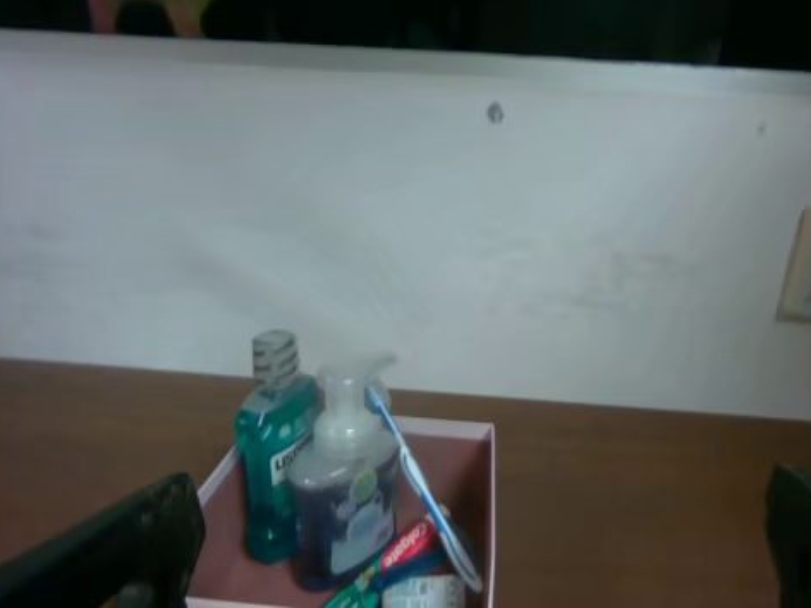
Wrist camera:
Moving straight along its axis, the tool tip reaches the level of the teal bottle after 0.244 metres.
With respect to the fingers, the teal bottle is located on the left.
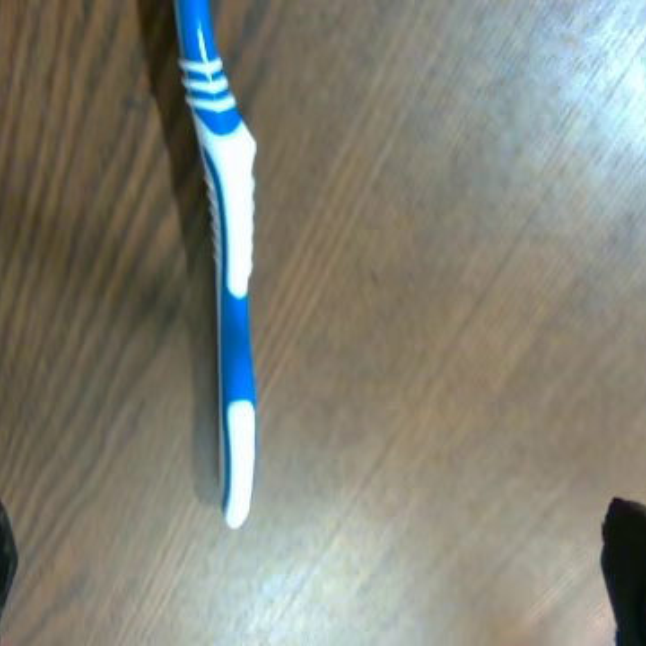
Moving straight along its axis, the tool tip reaches the level of the blue-and-white handle after 0.049 metres.
With respect to the fingers, the blue-and-white handle is located on the left.
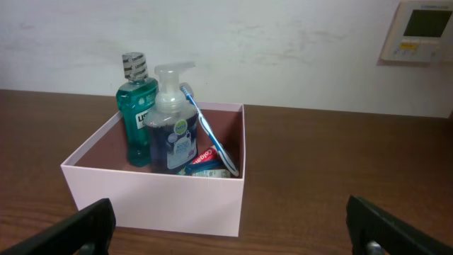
Moving straight along its axis, the tool tip reaches the level of the blue-and-white toothbrush after 0.231 metres.
With respect to the fingers, the teal bottle is located on the left.
